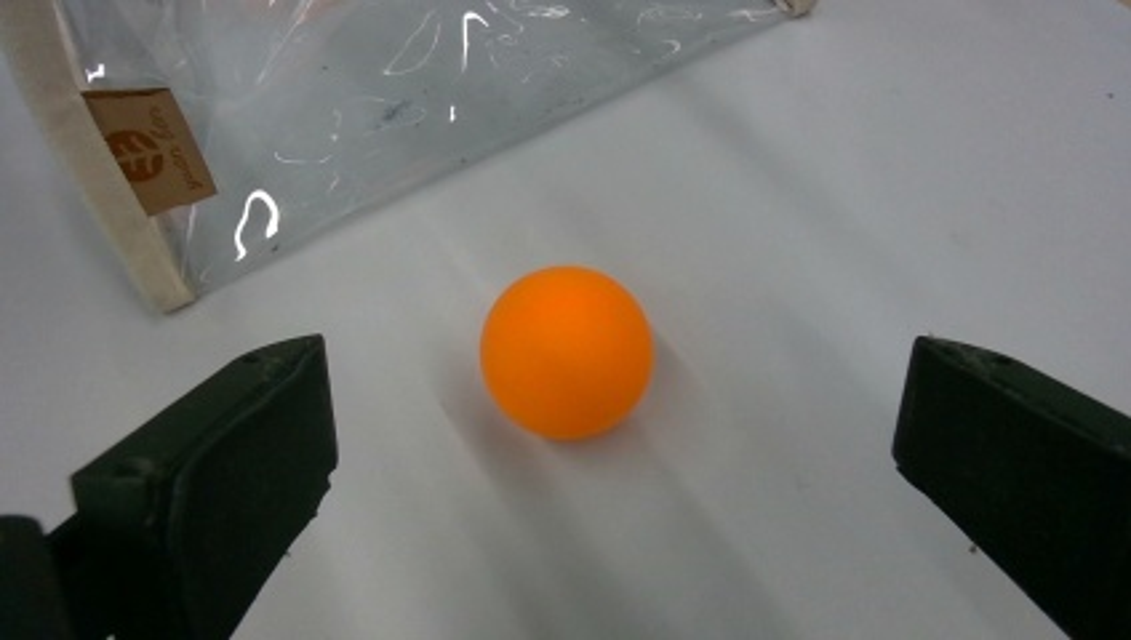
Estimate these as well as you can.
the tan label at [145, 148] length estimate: 2.9 cm
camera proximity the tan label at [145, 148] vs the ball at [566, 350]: the ball
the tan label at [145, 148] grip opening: 1.8 cm
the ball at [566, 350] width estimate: 3.8 cm
